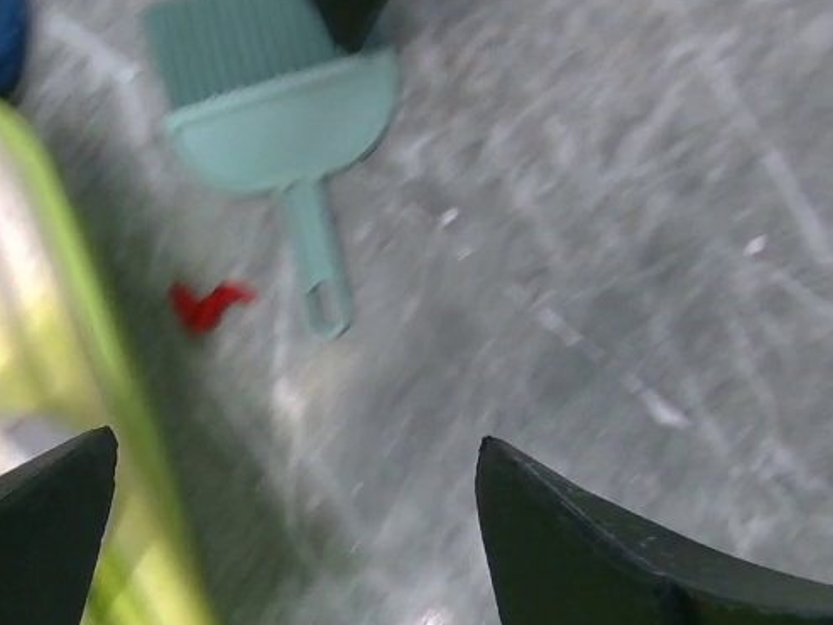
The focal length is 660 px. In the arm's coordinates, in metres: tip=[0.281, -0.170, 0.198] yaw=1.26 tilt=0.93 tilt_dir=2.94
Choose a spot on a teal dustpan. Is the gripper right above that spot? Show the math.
Teal dustpan: pixel (276, 110)
Where the gripper would land: (365, 423)
Error right in the picture ≈ -0.047 m
Error up in the picture ≈ 0.159 m
Picture right, in the arm's axes = (cos(yaw), sin(yaw)) = (cos(1.26), sin(1.26)) = (0.306, 0.952)
Picture up, in the arm's axes = (-sin(yaw), cos(yaw)) = (-0.952, 0.306)
Move = error right * picture right + error up * picture up = -0.047 * (0.306, 0.952) + 0.159 * (-0.952, 0.306) = (-0.166, 0.004) m
Target = tip + move = (0.281, -0.170) + (-0.166, 0.004) = (0.115, -0.166) m
Length of the move = sqrt((-0.166)^2 + 0.004^2) = 0.166 m
Lined up (within 0.02 m)? 0.166 >= 0.02, so no
